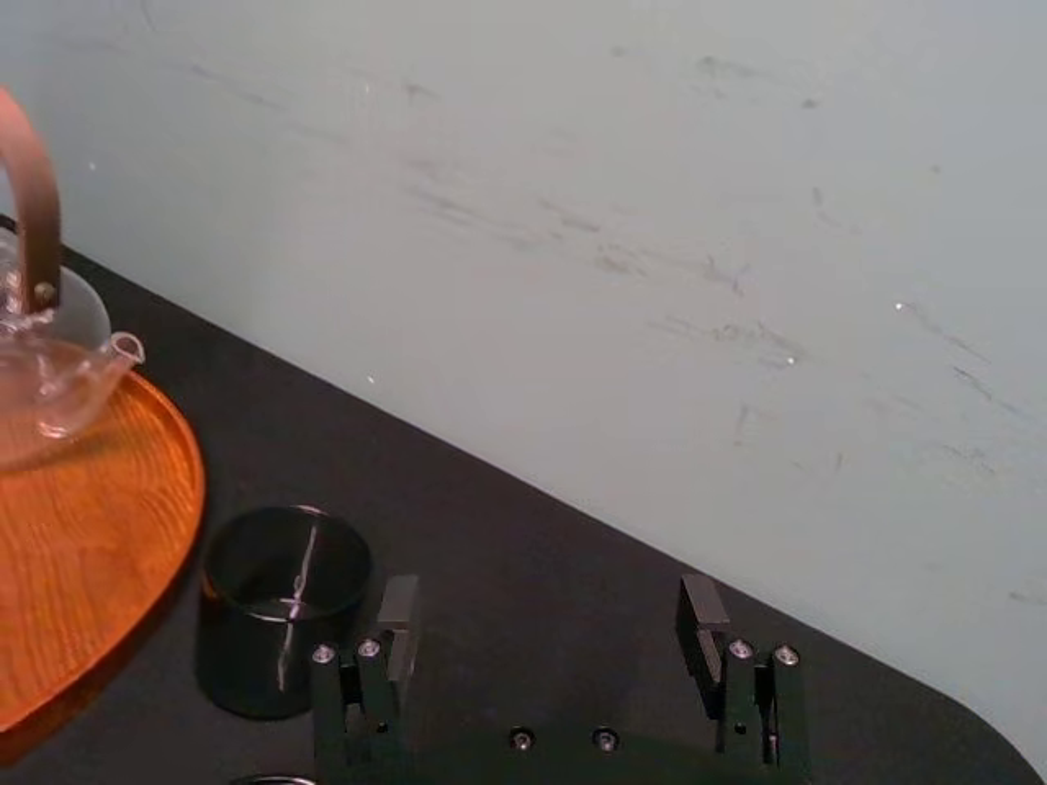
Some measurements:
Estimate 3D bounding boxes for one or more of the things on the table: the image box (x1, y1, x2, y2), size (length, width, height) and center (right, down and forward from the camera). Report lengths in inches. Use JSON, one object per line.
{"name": "black cup", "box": [196, 507, 371, 720], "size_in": [2.6, 2.5, 2.3], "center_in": [-4.0, 3.6, 10.5]}

